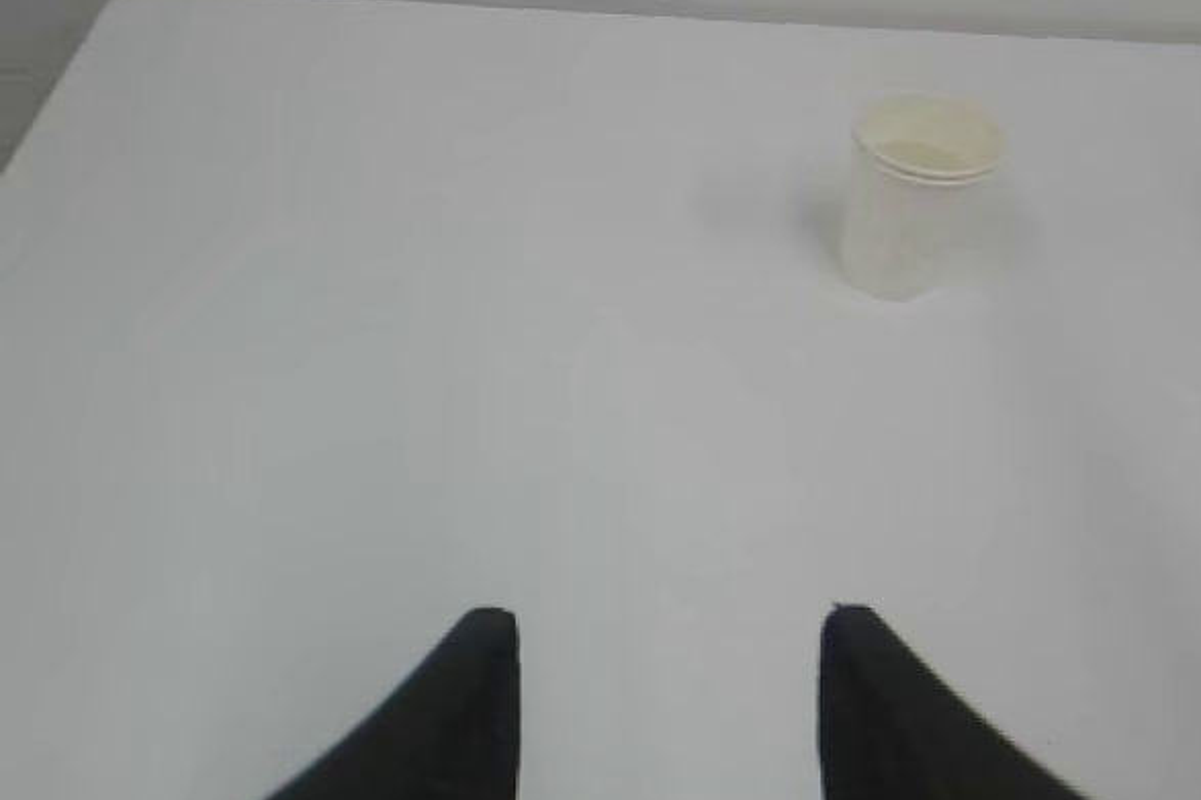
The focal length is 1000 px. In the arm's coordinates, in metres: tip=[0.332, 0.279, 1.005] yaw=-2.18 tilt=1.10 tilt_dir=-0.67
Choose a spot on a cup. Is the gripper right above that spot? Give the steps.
Cup: at (919, 193)
Going straight down, the gripper lands: below the image
Error right in the image ≈ 0.139 m
Error up in the image ≈ 0.341 m
Image right, in the arm's axes = (cos(yaw), sin(yaw)) = (cos(-2.18), sin(-2.18)) = (-0.572, -0.820)
Image up, in the arm's axes = (-sin(yaw), cos(yaw)) = (0.820, -0.572)
Move = error right × image right + error up × image up = 0.139 × (-0.572, -0.820) + 0.341 × (0.820, -0.572) = (0.200, -0.309) m
Target = tip + move = (0.332, 0.279) + (0.200, -0.309) = (0.532, -0.030) m
Distance to move = √(0.200² + (-0.309)²) = 0.368 m
Lined up (within 0.02 m)? 0.368 ≥ 0.02, so no
